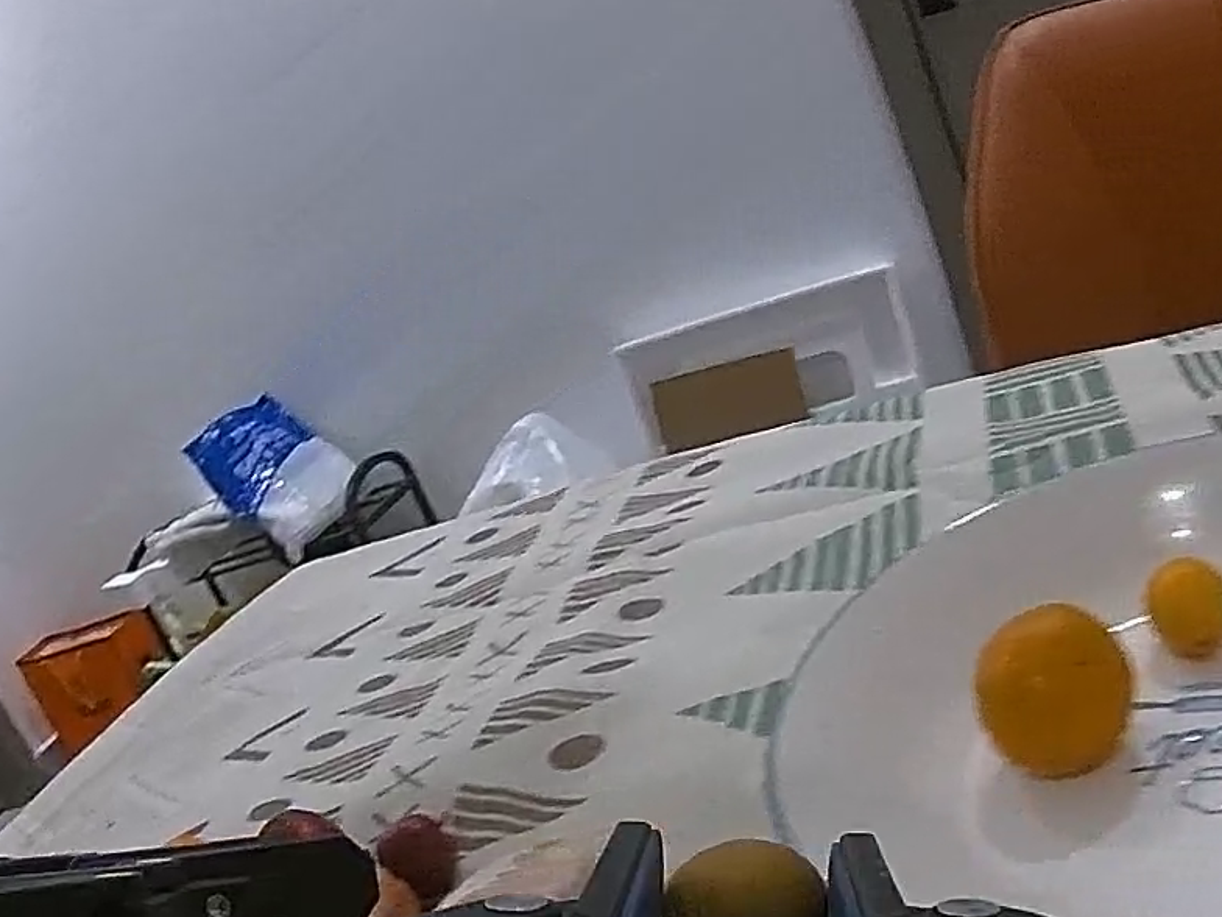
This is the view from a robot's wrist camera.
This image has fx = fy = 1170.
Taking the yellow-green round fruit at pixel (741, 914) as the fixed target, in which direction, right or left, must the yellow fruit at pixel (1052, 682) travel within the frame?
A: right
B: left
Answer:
B
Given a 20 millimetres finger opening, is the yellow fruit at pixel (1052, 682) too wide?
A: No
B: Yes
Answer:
B
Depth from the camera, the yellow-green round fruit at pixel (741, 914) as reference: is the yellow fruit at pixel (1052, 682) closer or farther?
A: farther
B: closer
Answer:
A
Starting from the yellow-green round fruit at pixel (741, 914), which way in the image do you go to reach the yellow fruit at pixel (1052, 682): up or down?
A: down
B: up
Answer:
B
